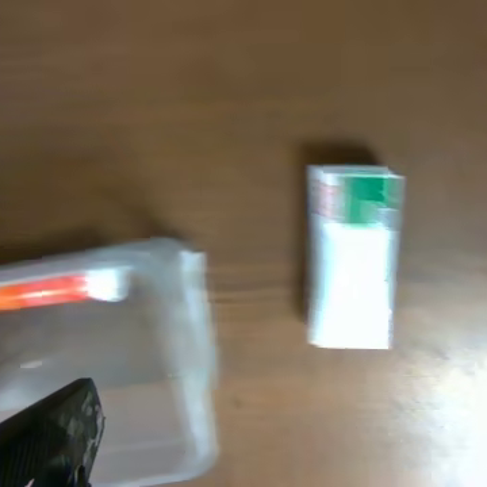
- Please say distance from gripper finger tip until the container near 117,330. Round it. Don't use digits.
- Twenty-seven centimetres.
